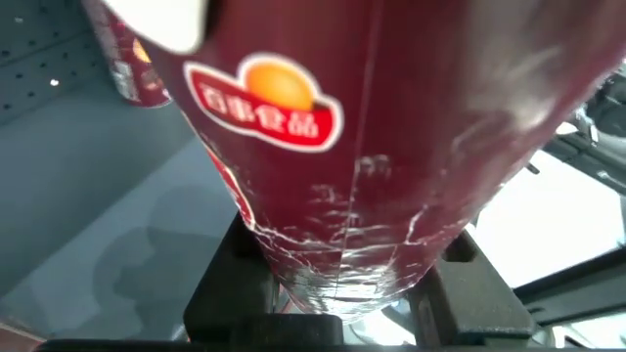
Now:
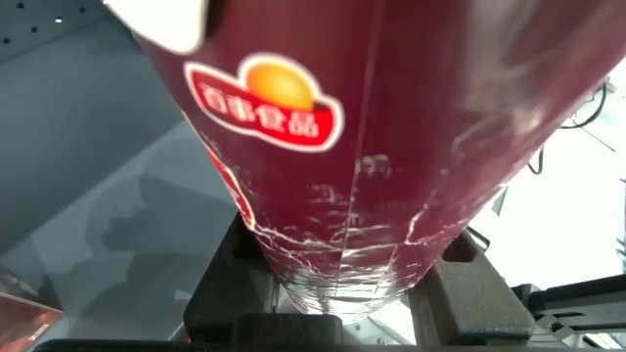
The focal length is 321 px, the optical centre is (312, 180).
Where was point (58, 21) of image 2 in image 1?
[53, 82]
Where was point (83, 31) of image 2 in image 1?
[75, 91]
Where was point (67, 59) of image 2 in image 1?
[60, 116]
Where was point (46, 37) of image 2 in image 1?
[42, 100]
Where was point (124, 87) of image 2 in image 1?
[112, 137]
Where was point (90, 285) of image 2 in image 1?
[82, 318]
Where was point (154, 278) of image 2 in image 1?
[141, 308]
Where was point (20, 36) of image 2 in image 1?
[19, 101]
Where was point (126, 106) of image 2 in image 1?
[114, 153]
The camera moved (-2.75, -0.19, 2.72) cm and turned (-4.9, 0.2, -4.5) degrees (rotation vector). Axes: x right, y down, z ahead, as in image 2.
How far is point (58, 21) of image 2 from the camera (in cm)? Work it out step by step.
In image 1: (53, 82)
Lens distortion: small
With the camera's turn undone = (53, 82) rotated by (4.9, -0.2, 4.5) degrees = (52, 30)
Parallax in y = 30 − 21 = 9 px, too small to triangulate
Estimated depth ≈ 28.8 cm
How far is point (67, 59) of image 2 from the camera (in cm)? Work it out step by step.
In image 1: (60, 116)
Lens distortion: small
With the camera's turn undone = (60, 116) rotated by (4.9, -0.2, 4.5) degrees = (59, 66)
Parallax in x = 59 − 67 = -8 px, too small to triangulate
Estimated depth ≈ 28.7 cm
